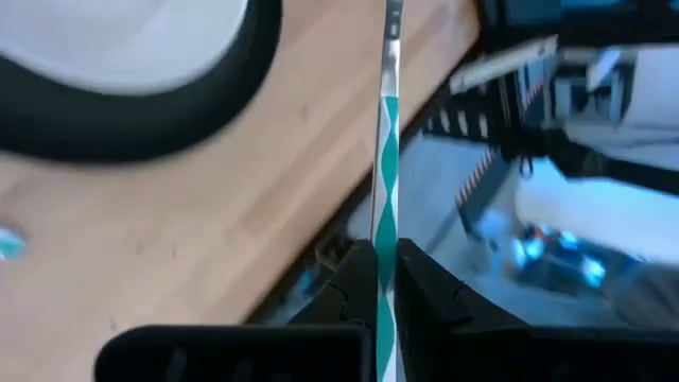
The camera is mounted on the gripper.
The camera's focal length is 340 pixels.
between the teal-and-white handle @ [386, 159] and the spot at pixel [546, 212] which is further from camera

The spot at pixel [546, 212], I'd say.

